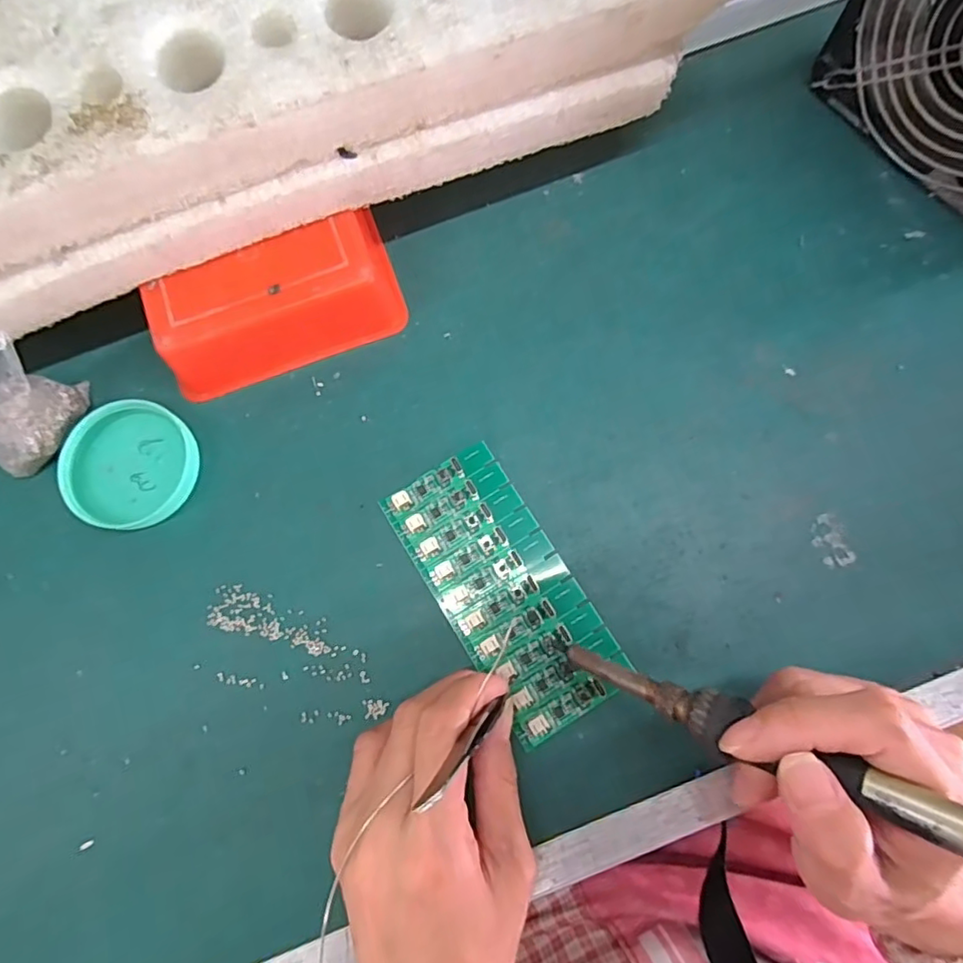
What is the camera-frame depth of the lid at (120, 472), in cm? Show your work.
Opposite edges: (56, 464), (200, 464)
Physical size across the line of sight ≈ 7.6 cm
Size in the image = 200 − 56 = 144 px
Focal length ≈ 570 px
Distance = focal length × physical size ÷ size in the image = 570 × 7.6 ÷ 144 = 30.1 cm
